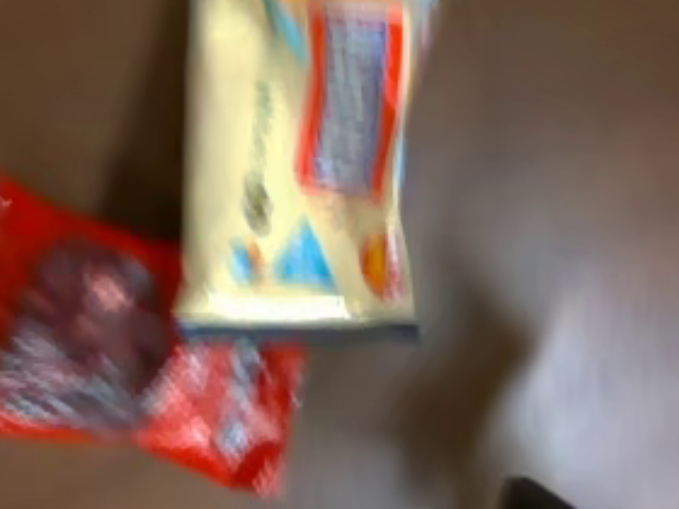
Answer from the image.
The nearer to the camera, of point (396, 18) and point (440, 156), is point (396, 18).
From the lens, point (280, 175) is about 35.7 centimetres away.
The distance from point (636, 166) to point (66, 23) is 33.4 centimetres.
